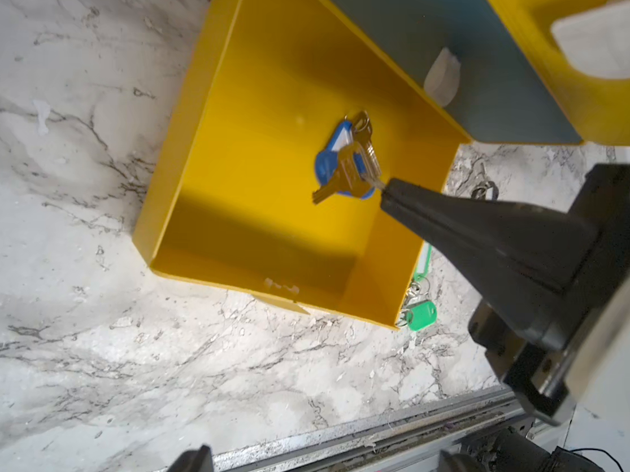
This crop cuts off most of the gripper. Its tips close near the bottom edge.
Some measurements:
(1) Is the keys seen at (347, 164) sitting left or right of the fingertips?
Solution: Right
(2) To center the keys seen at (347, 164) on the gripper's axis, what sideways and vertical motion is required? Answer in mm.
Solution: Right 12 millimeters / up 40 millimeters
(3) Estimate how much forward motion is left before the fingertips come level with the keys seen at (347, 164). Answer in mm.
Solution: About 121 millimeters
